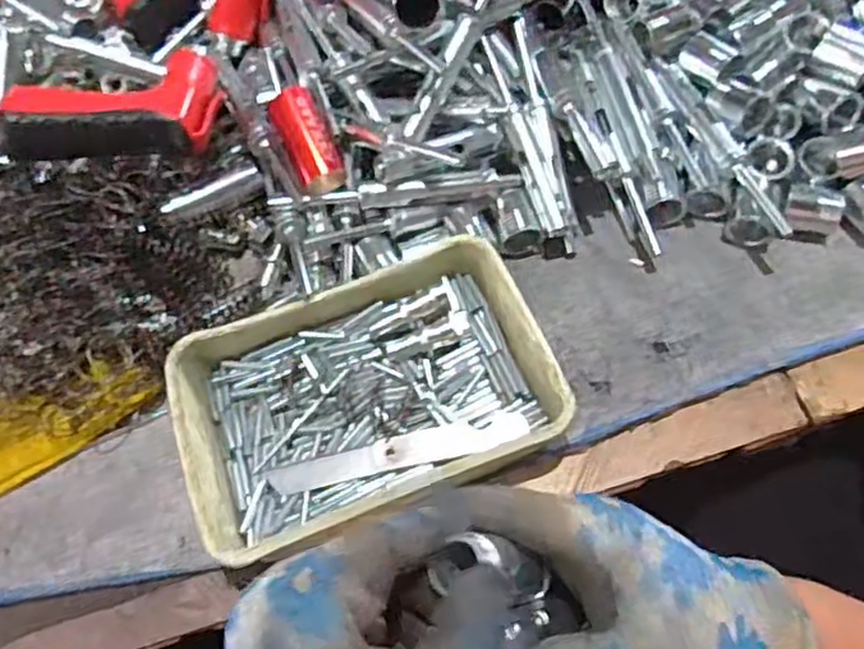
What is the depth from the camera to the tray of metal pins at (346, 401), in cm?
40.6
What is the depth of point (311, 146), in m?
0.441
